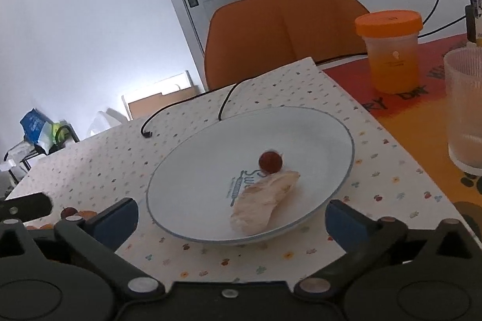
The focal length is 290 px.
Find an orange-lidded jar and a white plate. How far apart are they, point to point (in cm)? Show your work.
Orange-lidded jar: pixel (390, 33), depth ≈ 32.7 cm
White plate: pixel (194, 186), depth ≈ 31.5 cm
Offset in the image plane ≈ 31.1 cm
Depth offset = 32.7 - 31.5 = 1.2 cm
Distance = √(offset in the image plane² + depth offset²) = √(31.1² + 1.2²) = 31.1 cm
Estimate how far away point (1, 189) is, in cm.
209.7
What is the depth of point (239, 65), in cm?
73.3
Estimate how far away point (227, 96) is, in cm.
53.0
